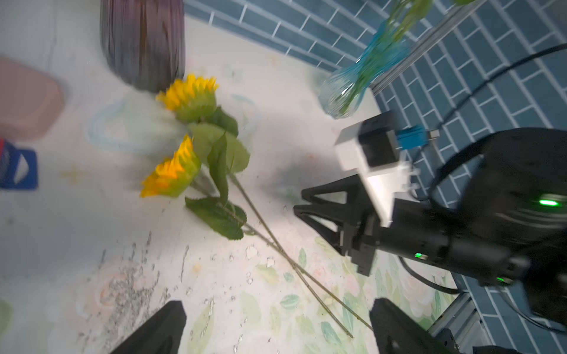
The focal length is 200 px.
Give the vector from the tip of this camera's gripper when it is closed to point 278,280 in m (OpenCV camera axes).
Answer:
(0.001, 0.081, 0.212)

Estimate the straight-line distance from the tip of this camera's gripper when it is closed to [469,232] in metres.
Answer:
0.18

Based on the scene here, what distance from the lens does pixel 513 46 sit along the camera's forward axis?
505 mm

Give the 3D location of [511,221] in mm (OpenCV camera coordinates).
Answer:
(162, 20, 137)

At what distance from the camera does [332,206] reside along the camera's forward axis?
0.751ft

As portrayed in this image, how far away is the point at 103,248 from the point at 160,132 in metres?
0.16

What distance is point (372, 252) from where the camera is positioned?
0.20 m

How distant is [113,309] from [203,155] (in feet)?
0.58

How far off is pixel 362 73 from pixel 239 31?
0.998ft

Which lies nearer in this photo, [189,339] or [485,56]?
[189,339]

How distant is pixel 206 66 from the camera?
0.38m

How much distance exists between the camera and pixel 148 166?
267 millimetres

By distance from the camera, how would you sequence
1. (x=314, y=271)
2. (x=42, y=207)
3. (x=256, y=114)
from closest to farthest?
(x=42, y=207) → (x=314, y=271) → (x=256, y=114)

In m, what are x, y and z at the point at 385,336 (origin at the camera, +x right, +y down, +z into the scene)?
(0.044, 0.055, 0.080)

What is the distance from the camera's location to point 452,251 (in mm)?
172

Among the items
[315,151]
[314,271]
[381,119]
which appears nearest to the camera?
[381,119]

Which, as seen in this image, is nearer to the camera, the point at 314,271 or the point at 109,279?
the point at 109,279

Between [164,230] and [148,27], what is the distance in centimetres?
22.6

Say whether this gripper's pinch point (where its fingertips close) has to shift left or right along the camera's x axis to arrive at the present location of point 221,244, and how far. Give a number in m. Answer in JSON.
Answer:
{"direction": "left", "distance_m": 0.079}

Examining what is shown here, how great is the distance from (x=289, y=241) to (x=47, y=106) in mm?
358

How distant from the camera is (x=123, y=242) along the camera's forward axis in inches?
8.91

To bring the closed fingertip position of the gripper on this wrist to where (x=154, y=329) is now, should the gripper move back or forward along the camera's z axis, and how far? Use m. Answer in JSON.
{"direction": "back", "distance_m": 0.023}

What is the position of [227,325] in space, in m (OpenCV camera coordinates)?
(-0.063, 0.161, 0.251)

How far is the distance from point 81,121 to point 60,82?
0.187 ft

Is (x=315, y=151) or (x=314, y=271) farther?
(x=315, y=151)

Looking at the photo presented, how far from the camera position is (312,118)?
0.50m

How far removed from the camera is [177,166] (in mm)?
213
